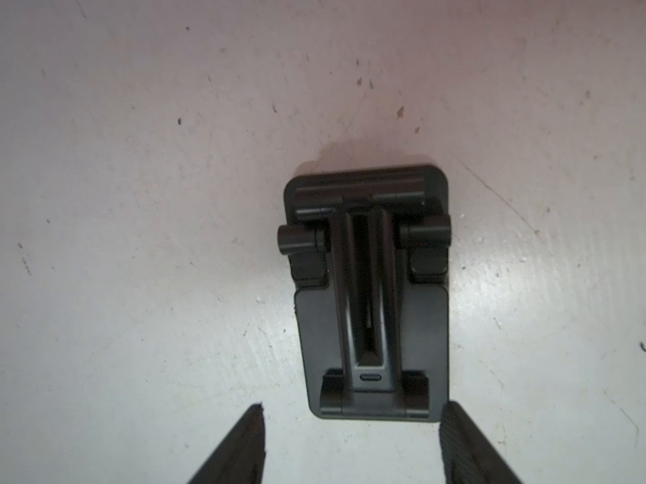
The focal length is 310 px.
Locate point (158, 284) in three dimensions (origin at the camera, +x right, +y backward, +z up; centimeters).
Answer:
(-8.7, -18.0, -2.1)

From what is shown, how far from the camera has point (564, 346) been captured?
13.7 cm

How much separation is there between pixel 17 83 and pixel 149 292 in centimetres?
11.1

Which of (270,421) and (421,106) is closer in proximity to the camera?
(421,106)

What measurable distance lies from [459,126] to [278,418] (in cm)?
17.3

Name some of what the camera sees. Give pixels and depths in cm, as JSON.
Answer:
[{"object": "phone stand", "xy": [367, 302], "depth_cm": 12.9}]

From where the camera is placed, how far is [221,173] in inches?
6.11

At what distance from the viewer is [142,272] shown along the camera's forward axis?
0.590 feet

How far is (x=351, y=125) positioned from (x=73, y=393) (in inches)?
9.14

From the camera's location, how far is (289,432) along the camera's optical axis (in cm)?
18.7

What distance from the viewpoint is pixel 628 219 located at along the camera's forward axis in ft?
0.387

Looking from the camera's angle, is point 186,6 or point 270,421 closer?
point 186,6

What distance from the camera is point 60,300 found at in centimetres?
19.8

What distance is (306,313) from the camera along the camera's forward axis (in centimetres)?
14.6

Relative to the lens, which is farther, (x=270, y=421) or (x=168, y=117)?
(x=270, y=421)

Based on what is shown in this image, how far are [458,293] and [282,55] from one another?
0.126 meters

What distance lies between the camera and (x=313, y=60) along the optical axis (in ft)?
0.435

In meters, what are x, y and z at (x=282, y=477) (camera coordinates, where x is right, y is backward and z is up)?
(-0.024, -0.197, -0.135)
